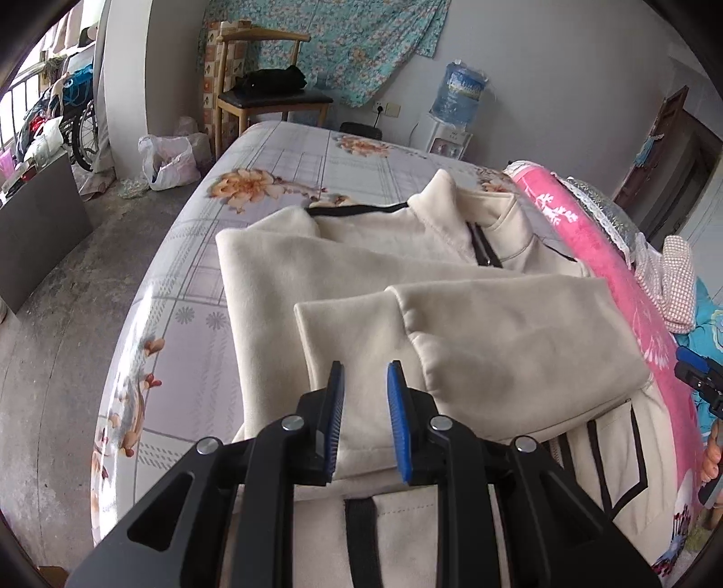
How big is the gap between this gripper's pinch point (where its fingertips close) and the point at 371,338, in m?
0.047

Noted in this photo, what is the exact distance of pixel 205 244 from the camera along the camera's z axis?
0.704ft

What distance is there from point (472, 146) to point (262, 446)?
2068mm

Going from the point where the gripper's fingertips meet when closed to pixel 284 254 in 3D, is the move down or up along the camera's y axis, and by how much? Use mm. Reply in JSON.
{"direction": "up", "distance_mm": 72}

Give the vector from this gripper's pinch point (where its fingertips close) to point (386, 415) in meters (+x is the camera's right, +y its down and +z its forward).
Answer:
(0.014, 0.027, 0.016)

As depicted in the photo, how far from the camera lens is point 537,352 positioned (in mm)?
210

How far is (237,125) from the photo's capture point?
123.1cm

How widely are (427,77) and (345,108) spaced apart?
552mm

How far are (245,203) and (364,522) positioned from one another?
294mm

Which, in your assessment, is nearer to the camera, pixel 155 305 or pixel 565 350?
pixel 155 305

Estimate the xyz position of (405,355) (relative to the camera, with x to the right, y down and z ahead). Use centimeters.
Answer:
(2.7, 3.2, 17.0)

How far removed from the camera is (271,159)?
0.333 metres

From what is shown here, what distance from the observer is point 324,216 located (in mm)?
261

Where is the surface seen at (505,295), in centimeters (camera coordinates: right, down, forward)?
(13.6, -0.9, 23.6)

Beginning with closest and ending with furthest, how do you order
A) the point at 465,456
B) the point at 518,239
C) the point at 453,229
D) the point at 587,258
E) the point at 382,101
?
the point at 465,456 → the point at 453,229 → the point at 518,239 → the point at 587,258 → the point at 382,101

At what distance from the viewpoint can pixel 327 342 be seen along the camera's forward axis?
16.6 cm

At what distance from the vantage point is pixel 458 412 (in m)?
0.161

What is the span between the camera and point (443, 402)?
0.161 m

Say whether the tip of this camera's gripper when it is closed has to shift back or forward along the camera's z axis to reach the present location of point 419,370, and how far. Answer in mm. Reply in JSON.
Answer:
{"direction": "forward", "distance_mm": 35}

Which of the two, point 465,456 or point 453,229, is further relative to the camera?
point 453,229

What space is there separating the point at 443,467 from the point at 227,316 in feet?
0.557

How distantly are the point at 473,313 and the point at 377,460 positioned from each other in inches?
5.45

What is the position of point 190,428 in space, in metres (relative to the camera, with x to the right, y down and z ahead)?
(-0.100, 0.073, 0.129)

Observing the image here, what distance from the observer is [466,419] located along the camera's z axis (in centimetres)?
16.0

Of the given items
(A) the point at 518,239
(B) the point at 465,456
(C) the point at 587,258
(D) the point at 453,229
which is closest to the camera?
(B) the point at 465,456

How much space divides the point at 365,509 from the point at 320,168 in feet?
1.254

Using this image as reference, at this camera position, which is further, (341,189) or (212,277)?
(341,189)
